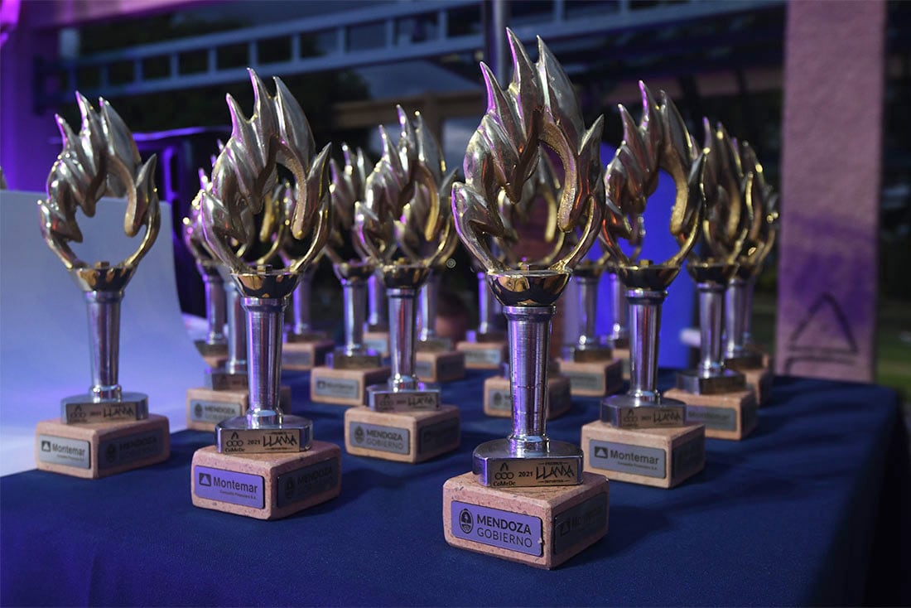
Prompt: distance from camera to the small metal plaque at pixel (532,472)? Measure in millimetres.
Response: I'd estimate 717 mm.

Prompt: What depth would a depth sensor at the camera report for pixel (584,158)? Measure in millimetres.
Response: 729 mm, roughly.

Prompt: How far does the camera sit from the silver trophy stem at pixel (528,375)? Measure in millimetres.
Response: It's 739 mm away.

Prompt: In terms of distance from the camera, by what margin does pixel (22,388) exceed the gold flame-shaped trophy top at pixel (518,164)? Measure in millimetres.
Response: Roughly 255 mm farther from the camera.

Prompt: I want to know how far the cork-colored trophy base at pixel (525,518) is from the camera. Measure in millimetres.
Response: Approximately 691 mm.

